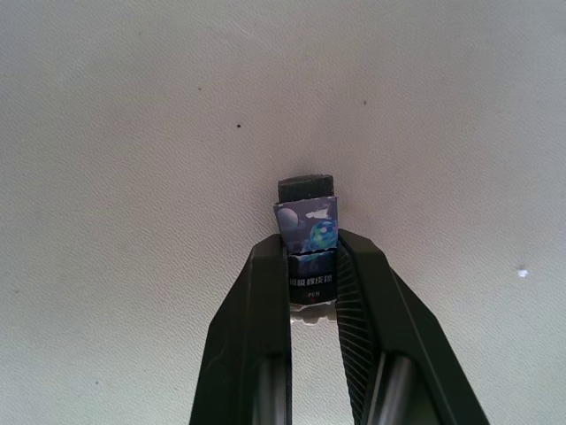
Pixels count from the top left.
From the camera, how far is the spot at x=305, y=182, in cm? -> approximately 9 centimeters
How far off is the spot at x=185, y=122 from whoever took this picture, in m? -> approximately 0.09 meters
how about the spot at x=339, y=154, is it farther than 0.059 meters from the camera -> yep
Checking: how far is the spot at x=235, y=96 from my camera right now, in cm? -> approximately 9 centimeters
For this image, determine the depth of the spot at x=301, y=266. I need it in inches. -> approximately 3 inches
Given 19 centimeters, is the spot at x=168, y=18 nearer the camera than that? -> yep
